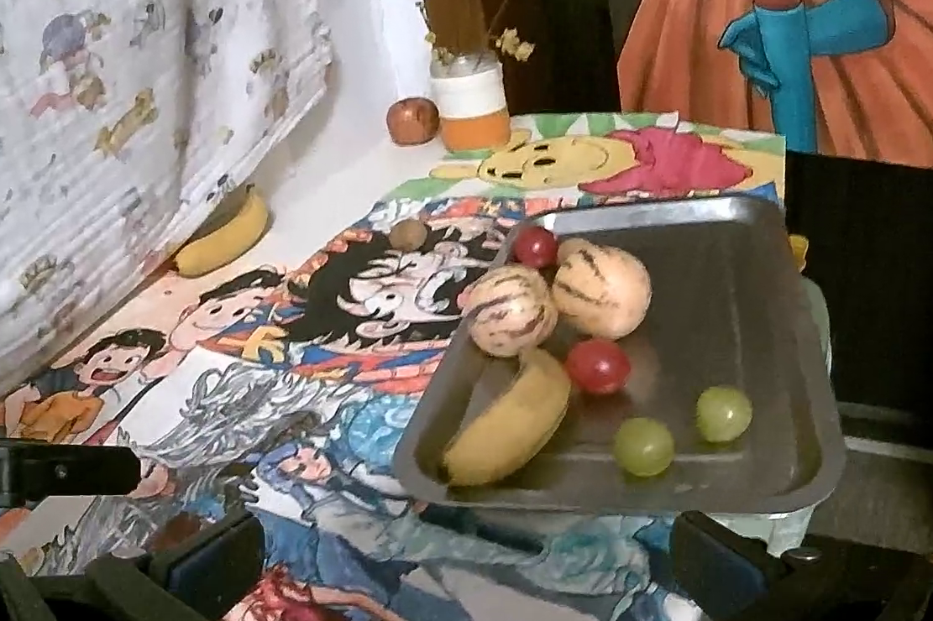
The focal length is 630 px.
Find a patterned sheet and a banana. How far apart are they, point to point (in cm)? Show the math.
Patterned sheet: at (275, 390), depth ≈ 37.2 cm
Banana: at (517, 425), depth ≈ 27.4 cm
Gap across the image ≈ 13.9 cm
Depth gap = 37.2 − 27.4 = 9.8 cm
Straight-line distance = √(gap across the image² + depth gap²) = √(13.9² + 9.8²) = 17.0 cm
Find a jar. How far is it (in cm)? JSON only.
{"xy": [466, 87], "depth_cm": 63.8}
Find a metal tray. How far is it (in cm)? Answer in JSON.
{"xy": [727, 319], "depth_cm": 34.0}
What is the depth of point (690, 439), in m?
0.277
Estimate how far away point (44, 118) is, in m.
0.369
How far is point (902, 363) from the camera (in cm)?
90.1
